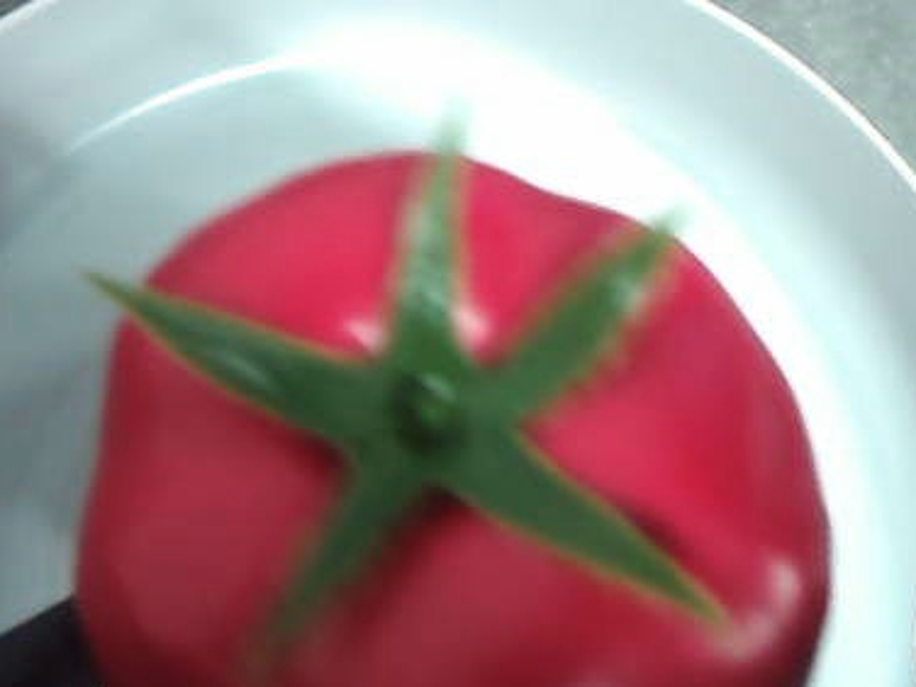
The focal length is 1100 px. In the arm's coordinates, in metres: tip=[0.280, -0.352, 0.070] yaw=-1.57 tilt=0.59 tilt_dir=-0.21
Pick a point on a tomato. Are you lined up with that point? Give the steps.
Tomato: pixel (454, 546)
Going straight down, the gripper lands at: (526, 617)
Gap right in the picture ≈ -0.011 m
Gap up in the picture ≈ 0.007 m
Picture right, in the arm's axes = (cos(yaw), sin(yaw)) = (cos(-1.57), sin(-1.57)) = (0.001, -1.000)
Picture up, in the arm's axes = (-sin(yaw), cos(yaw)) = (1.000, 0.001)
Move = gap right × picture right + gap up × picture up = -0.011 × (0.001, -1.000) + 0.007 × (1.000, 0.001) = (0.007, 0.011) m
Goal = tip + move = (0.280, -0.352) + (0.007, 0.011) = (0.287, -0.341) m
Length of the move = √(0.007² + 0.011²) = 0.013 m
Lined up (within 0.02 m)? 0.013 < 0.02, so yes
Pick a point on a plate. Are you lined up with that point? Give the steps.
Plate: pixel (890, 254)
Going straight down, the gripper lands at: (526, 617)
Gap right in the picture ≈ 0.063 m
Gap up in the picture ≈ 0.056 m
Picture right, in the arm's axes = (cos(yaw), sin(yaw)) = (cos(-1.57), sin(-1.57)) = (0.001, -1.000)
Picture up, in the arm's axes = (-sin(yaw), cos(yaw)) = (1.000, 0.001)
Move = gap right × picture right + gap up × picture up = 0.063 × (0.001, -1.000) + 0.056 × (1.000, 0.001) = (0.056, -0.063) m
Goal = tip + move = (0.280, -0.352) + (0.056, -0.063) = (0.336, -0.415) m
Length of the move = √(0.056² + (-0.063)²) = 0.084 m
Lined up (within 0.02 m)? 0.084 ≥ 0.02, so no
